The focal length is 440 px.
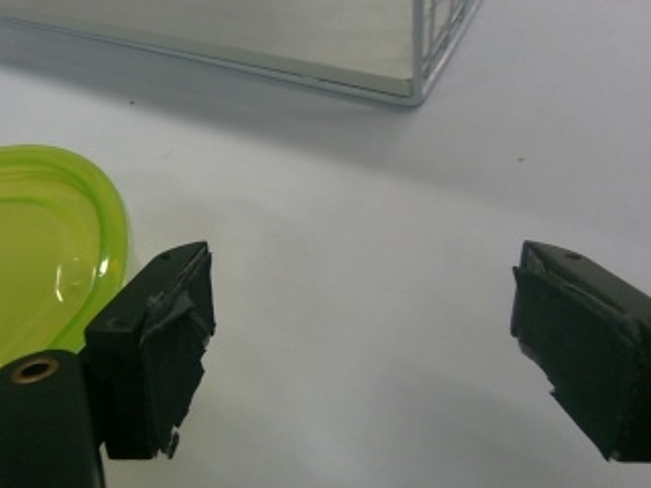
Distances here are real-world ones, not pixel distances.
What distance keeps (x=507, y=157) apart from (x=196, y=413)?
0.159m

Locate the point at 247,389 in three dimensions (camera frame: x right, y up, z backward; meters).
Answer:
(-0.027, -0.051, -0.154)

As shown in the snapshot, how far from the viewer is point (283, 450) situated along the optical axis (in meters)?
0.141

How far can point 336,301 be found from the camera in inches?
6.54

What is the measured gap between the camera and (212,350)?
16.4cm

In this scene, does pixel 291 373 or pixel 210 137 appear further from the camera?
pixel 210 137

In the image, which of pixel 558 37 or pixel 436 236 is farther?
pixel 558 37

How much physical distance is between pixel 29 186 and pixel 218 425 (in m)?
0.151

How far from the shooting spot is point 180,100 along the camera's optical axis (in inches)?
9.71

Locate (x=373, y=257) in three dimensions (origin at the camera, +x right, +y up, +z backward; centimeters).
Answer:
(1.9, -0.5, -17.3)

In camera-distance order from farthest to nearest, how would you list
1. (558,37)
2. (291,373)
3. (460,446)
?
(558,37), (291,373), (460,446)

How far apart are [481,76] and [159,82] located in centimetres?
18.0

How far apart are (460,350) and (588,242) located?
6.4cm

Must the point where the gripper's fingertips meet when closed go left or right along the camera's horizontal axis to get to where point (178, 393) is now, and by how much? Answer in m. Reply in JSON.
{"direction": "left", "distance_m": 0.034}

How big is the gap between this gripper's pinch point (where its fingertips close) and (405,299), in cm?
5.5

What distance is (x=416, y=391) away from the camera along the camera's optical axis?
0.144m

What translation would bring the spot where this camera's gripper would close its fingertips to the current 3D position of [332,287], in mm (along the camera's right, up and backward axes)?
(-6, -10, -57)

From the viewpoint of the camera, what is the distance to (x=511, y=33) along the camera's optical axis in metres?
0.229

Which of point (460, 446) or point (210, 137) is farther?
point (210, 137)

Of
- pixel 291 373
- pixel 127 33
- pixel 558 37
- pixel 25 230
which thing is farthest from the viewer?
pixel 127 33

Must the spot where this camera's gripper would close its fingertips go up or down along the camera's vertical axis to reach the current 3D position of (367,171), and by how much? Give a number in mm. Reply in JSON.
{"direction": "up", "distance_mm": 38}

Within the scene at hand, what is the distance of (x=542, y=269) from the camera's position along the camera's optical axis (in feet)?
0.293

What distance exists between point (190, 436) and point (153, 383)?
93mm

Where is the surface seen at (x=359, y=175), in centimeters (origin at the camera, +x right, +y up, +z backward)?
(1.5, 3.0, -19.6)

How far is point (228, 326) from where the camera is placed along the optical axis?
168 mm

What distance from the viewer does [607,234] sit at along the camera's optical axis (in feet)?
0.531

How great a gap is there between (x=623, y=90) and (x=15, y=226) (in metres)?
0.282
